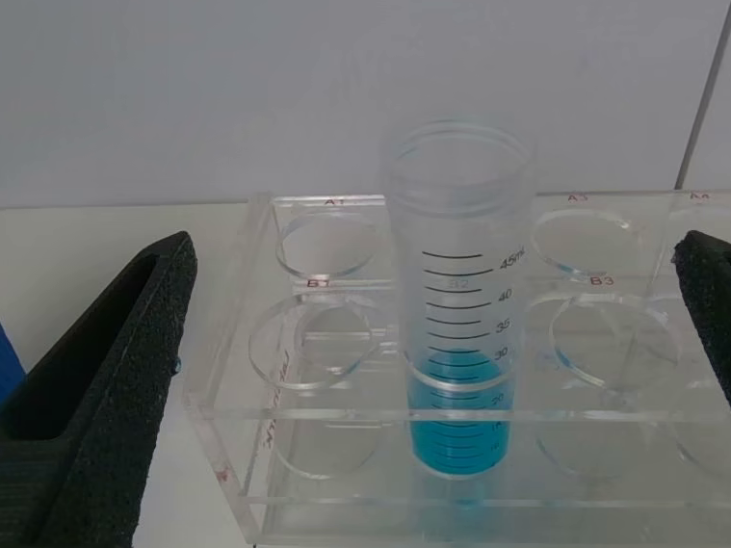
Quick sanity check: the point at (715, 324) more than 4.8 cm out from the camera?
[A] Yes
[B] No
[A]
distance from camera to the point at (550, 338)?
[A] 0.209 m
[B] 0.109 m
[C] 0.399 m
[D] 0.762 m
[A]
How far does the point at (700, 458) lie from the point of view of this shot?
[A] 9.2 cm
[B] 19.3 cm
[B]
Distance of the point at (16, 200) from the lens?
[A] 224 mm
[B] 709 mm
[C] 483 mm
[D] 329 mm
[D]
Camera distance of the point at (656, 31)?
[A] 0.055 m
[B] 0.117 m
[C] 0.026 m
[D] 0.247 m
[D]
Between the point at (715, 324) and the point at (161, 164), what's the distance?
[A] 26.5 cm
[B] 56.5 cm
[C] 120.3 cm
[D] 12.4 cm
[A]
